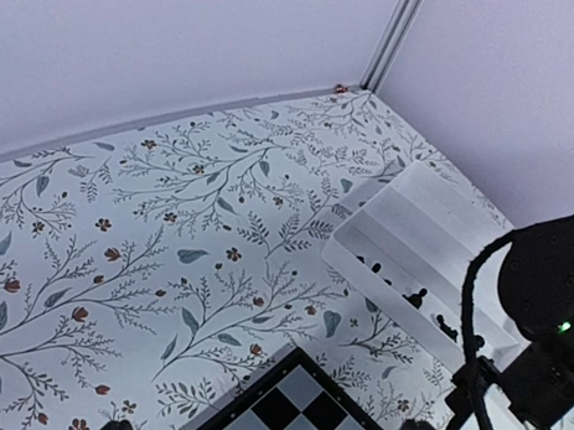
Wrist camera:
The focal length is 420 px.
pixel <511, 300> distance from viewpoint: 20 centimetres
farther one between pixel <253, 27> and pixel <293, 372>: Pixel <253, 27>
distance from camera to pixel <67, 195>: 42 centimetres
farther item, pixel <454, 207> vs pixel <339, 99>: Pixel <339, 99>
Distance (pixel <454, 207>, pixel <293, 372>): 40 centimetres
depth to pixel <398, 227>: 56 centimetres
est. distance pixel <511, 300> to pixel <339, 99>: 61 centimetres
